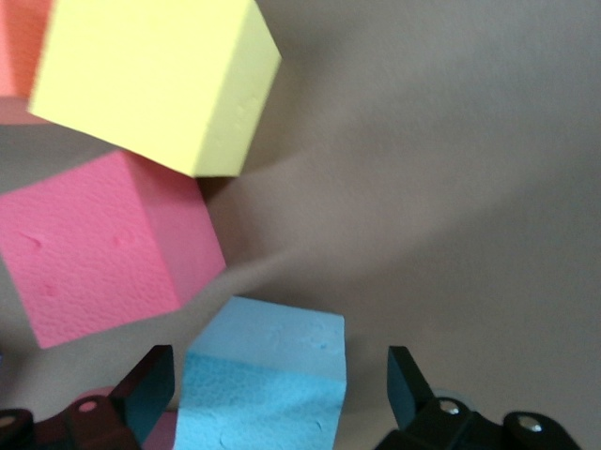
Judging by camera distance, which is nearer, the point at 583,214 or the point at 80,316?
the point at 80,316

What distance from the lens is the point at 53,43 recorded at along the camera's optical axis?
0.387ft

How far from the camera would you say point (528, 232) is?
17.1 centimetres

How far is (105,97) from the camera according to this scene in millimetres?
119

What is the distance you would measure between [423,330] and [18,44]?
0.673ft

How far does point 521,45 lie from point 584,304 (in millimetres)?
125

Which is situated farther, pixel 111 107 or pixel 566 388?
pixel 566 388

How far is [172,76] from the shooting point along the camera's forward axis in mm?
116

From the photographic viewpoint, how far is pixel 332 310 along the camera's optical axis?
0.186 metres

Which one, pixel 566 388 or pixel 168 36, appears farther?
pixel 566 388

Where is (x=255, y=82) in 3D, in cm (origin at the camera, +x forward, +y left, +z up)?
(14.8, 1.9, 6.0)

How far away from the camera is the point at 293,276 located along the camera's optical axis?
185mm

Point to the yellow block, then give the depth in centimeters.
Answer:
(151, 80), 11.6 centimeters

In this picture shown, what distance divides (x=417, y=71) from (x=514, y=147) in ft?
0.186

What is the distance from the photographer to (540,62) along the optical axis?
16.0 centimetres

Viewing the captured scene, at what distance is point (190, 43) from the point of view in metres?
0.114

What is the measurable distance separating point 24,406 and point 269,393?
0.592 ft

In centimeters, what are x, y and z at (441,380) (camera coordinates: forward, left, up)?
(18.6, -7.1, -7.8)

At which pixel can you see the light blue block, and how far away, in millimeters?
(282,341), 147 millimeters
